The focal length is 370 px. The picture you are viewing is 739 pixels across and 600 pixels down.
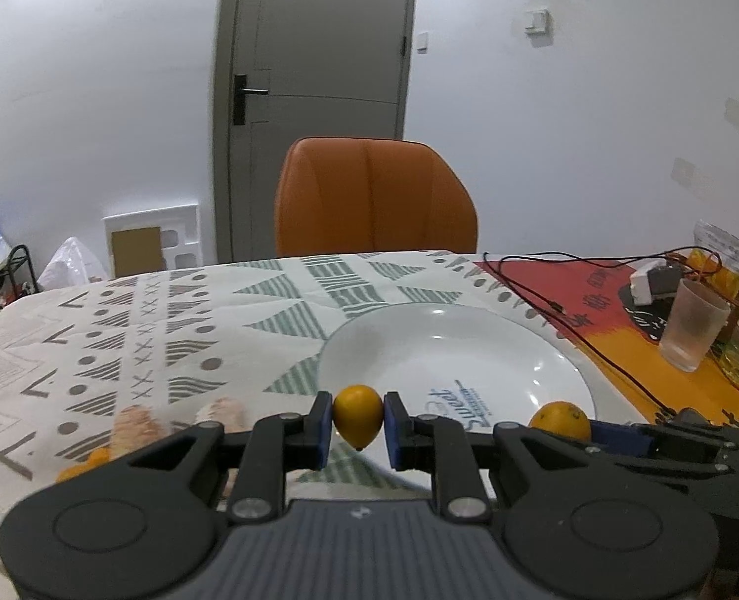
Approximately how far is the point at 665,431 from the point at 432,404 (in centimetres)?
16.9

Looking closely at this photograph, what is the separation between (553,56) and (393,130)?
0.957 metres

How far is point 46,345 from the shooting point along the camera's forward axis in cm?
26.6

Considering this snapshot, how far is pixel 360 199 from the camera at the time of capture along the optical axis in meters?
0.761

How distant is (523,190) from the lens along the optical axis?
1.032 meters

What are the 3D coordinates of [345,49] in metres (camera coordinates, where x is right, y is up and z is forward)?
(-0.100, 1.129, 1.369)

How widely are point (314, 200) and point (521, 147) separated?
0.719 m

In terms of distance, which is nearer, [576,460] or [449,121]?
[576,460]

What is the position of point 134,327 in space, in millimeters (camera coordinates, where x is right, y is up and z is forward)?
(-235, -26, 314)

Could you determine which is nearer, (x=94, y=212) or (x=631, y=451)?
(x=631, y=451)

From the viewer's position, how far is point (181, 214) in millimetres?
1426

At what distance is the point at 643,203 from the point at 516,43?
65.7 centimetres

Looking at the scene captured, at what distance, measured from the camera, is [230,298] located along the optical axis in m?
0.381

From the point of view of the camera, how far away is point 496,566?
0.042 m

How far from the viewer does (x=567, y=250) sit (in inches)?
35.51

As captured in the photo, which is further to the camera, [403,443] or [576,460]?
[403,443]

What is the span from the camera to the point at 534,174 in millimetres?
971

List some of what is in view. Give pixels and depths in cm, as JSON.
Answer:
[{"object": "white plate", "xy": [537, 359], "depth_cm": 28.8}, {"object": "small yellow-orange fruit", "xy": [358, 415], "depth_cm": 13.0}, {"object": "patterned tablecloth", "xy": [117, 330], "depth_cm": 30.8}]
